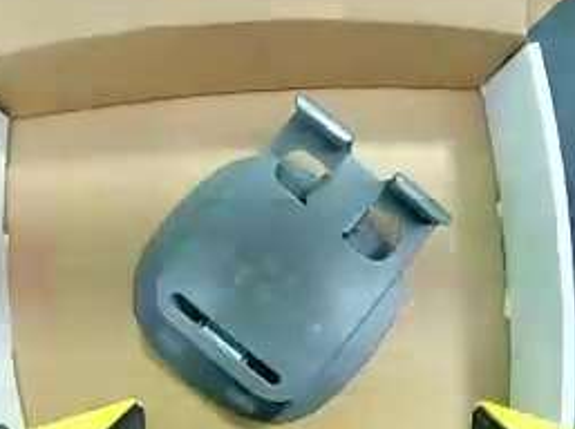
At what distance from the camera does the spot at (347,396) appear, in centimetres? 15.2cm from the camera.
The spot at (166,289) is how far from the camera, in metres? I'd estimate 0.137m.
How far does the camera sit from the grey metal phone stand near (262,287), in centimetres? Approximately 13.7cm.
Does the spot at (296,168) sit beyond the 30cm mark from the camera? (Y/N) N
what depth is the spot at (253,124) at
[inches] Depth: 6.4in.
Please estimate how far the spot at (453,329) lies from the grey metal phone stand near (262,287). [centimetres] Close to 7.1cm.
